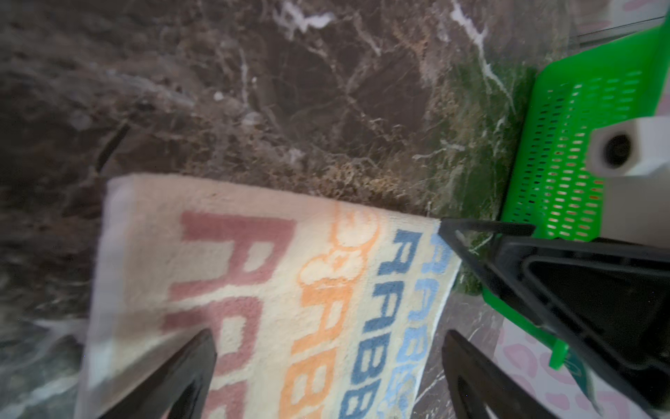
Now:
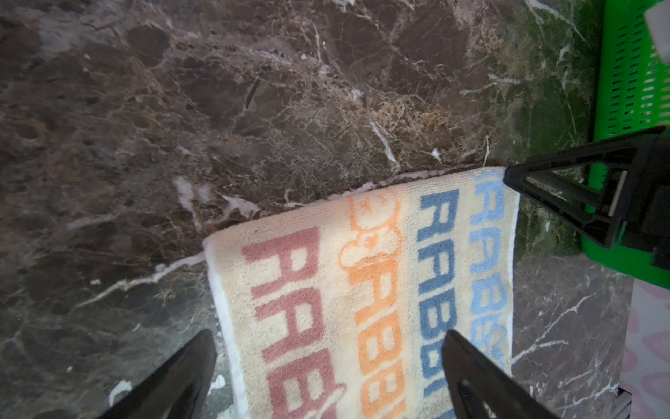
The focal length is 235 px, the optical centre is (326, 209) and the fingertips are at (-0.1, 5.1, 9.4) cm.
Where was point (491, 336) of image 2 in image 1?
[402, 385]
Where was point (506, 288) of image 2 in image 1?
[428, 341]
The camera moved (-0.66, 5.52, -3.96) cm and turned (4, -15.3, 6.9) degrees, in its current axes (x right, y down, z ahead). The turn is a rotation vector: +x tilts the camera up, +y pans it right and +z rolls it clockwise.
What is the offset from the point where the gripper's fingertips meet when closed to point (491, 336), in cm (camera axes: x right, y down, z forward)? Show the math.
Same point in image 1: (402, 385)
Lens distortion: small
With the camera's turn undone = (402, 385) rotated by (-4, 15.3, -6.9) degrees = (516, 426)
Shift in y = 426 - 336 = 90 px
Pixels from centre = 426 - 209 = 217 px
Depth = (focal length * move down - pixels from centre * move ahead) / shift = (235 * 5.52 - 217 * (-3.96)) / 90 = (1297.2 - (-859.32)) / 90 = 2156.52 / 90 = 24.0 cm
Right of the camera ≈ 17.0 cm
Down from the camera ≈ 12.1 cm
Offset = (right, down, depth) - fingertips = (17.0, 12.1, 24.0) - (-0.1, 5.1, 9.4) = (17.1, 7.0, 14.6) cm
Would closing now pinch that exact spot? no
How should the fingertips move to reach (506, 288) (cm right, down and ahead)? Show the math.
Same point in image 1: (428, 341)
Lens distortion: small
With the camera's turn undone = (428, 341) rotated by (-4, 15.3, -6.9) degrees = (544, 371)
Shift in y = 371 - 288 = 83 px
Pixels from centre = 371 - 209 = 162 px
Depth = (focal length * move down - pixels from centre * move ahead) / shift = (235 * 5.52 - 162 * (-3.96)) / 83 = (1297.2 - (-641.52)) / 83 = 1938.72 / 83 = 23.4 cm
Right of the camera ≈ 18.1 cm
Down from the camera ≈ 7.4 cm
Offset = (right, down, depth) - fingertips = (18.1, 7.4, 23.4) - (-0.1, 5.1, 9.4) = (18.2, 2.3, 14.0) cm
Would closing now pinch that exact spot? no
